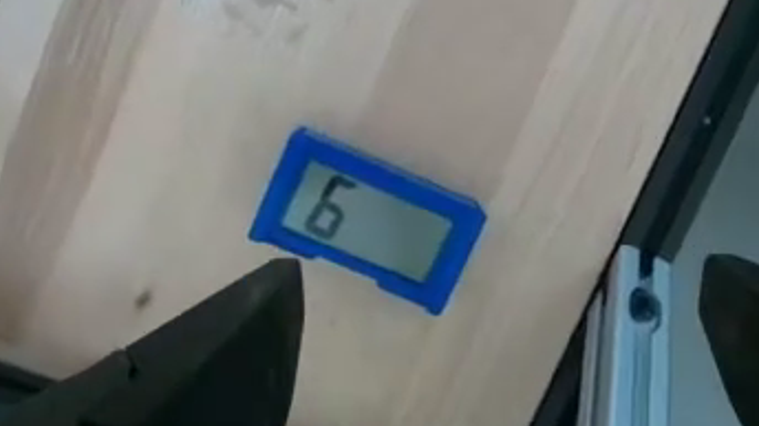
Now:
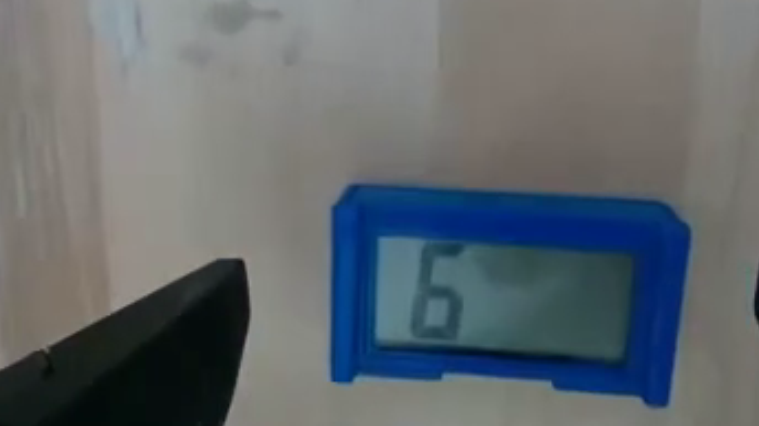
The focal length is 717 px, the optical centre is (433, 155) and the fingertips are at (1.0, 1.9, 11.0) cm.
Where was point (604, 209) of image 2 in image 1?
[444, 194]
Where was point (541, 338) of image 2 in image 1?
[380, 255]
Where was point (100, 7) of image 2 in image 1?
out of view
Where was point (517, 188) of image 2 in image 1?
[398, 165]
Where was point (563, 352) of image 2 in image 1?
[391, 267]
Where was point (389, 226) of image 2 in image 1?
[319, 157]
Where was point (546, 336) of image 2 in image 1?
[383, 254]
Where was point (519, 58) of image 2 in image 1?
[427, 90]
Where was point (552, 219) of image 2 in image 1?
[414, 187]
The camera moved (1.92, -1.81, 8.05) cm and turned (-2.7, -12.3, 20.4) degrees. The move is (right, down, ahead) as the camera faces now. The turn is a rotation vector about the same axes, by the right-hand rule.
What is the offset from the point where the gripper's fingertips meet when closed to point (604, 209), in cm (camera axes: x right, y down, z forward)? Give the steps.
In image 1: (444, 194)
Lens distortion: small
Without the rotation = (444, 194) rotated by (2.7, 12.3, -20.4) degrees = (605, 127)
Disparity in y = 127 − 209 = -82 px
Pixels from centre = 127 − 155 = -28 px
Depth = (focal length × move down − pixels from centre × move ahead) ÷ disparity = (717 × (-1.81) − (-28) × 8.05) ÷ (-82) = (-1297.77 − (-225.4)) ÷ (-82) = -1072.37 ÷ (-82) = 13.1 cm
Right of the camera = (x − centre x) × depth ÷ focal length = (604 − 433) × 13.1 ÷ 717 = 3.1 cm
Down from the camera = (y − centre y) × depth ÷ focal length = (209 − 155) × 13.1 ÷ 717 = 1.0 cm
Offset = (right, down, depth) − fingertips = (3.1, 1.0, 13.1) − (1.0, 1.9, 11.0) = (2.1, -0.9, 2.1) cm
Between the fingers? no
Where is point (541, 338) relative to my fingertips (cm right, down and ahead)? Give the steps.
In image 1: (380, 255)
Lens distortion: small
Without the rotation = (380, 255) rotated by (2.7, 12.3, -20.4) degrees = (564, 207)
Disparity in y = 207 − 338 = -131 px
Pixels from centre = 207 − 155 = 52 px
Depth = (focal length × move down − pixels from centre × move ahead) ÷ disparity = (717 × (-1.81) − 52 × 8.05) ÷ (-131) = (-1297.77 − 418.6) ÷ (-131) = -1716.37 ÷ (-131) = 13.1 cm
Right of the camera = (x − centre x) × depth ÷ focal length = (541 − 433) × 13.1 ÷ 717 = 2.0 cm
Down from the camera = (y − centre y) × depth ÷ focal length = (338 − 155) × 13.1 ÷ 717 = 3.3 cm
Offset = (right, down, depth) − fingertips = (2.0, 3.3, 13.1) − (1.0, 1.9, 11.0) = (1.0, 1.4, 2.1) cm
Between the fingers? no
